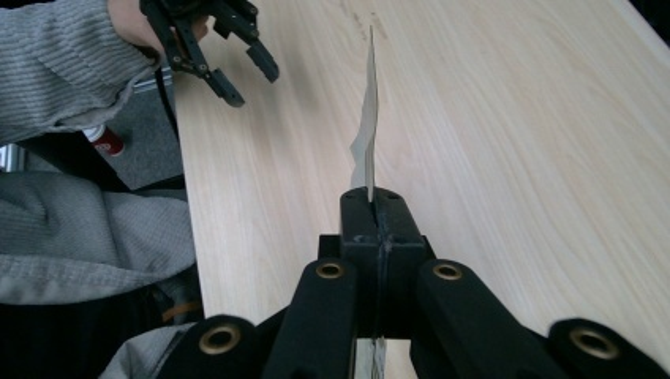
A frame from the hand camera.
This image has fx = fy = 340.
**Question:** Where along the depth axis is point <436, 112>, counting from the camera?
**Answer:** ~40.9 cm.

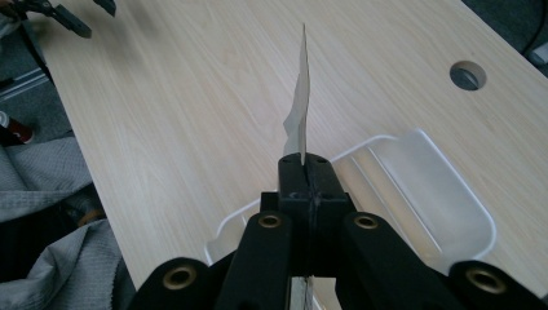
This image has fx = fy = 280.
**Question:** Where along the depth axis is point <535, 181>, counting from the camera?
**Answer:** ~34.2 cm.

